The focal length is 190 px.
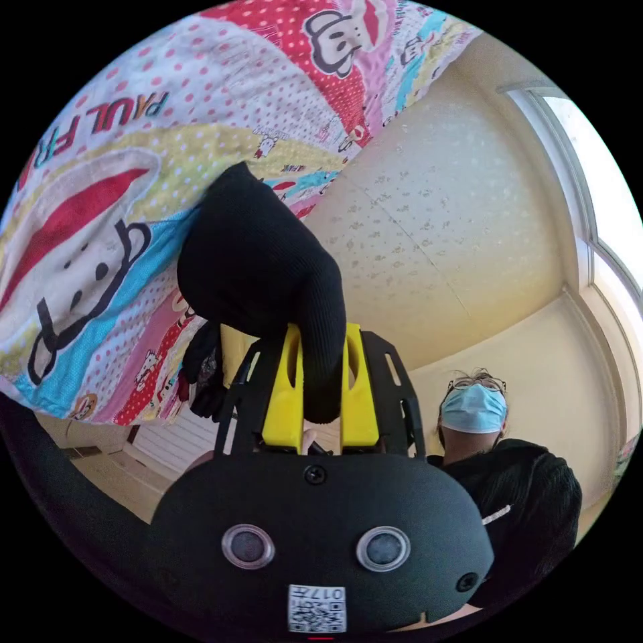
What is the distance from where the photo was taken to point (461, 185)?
37.80 inches

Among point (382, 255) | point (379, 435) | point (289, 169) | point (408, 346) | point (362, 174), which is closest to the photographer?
point (379, 435)

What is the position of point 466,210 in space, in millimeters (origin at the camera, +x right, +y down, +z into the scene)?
(1157, -954, 1089)

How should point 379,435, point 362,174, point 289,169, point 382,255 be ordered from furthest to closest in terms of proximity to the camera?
point 382,255 > point 362,174 > point 289,169 > point 379,435

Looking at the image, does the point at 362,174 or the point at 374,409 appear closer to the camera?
the point at 374,409

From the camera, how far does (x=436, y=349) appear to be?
229.8cm

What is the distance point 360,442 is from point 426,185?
5.549 ft

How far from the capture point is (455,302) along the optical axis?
1.726 metres

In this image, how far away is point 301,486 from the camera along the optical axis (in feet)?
0.141

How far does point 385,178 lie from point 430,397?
2.561 meters

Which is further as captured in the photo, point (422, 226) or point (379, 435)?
point (422, 226)

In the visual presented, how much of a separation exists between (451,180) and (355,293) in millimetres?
1384

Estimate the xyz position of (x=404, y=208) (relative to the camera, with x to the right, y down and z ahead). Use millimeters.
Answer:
(644, -949, 1244)

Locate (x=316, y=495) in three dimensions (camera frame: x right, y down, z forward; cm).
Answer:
(-0.2, 4.7, 4.1)

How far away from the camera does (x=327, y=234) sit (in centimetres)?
154.4

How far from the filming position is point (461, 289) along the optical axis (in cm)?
160.7

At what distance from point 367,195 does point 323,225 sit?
0.446m

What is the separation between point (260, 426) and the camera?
0.211ft

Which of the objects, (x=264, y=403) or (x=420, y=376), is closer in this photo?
(x=264, y=403)

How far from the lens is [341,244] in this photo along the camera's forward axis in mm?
1595

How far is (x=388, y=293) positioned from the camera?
1.854 m

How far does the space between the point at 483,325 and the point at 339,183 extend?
2.237m

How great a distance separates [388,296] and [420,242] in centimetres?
65.0
